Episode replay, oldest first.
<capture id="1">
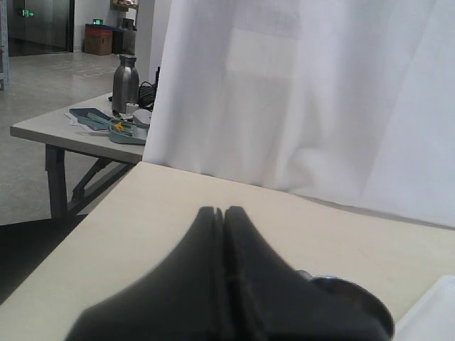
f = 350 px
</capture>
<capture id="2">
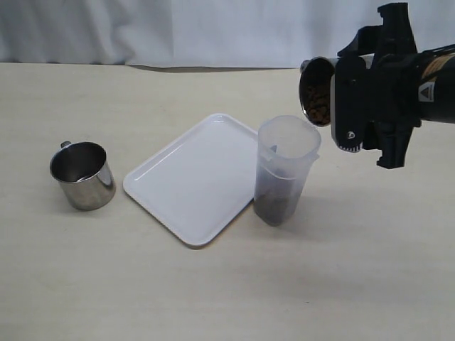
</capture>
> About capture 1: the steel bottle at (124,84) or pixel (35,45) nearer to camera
The steel bottle at (124,84).
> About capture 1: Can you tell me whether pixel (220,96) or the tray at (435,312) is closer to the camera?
The tray at (435,312).
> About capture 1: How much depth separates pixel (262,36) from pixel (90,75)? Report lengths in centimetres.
368.2 cm.
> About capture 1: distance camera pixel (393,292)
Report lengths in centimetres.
47.8 cm.
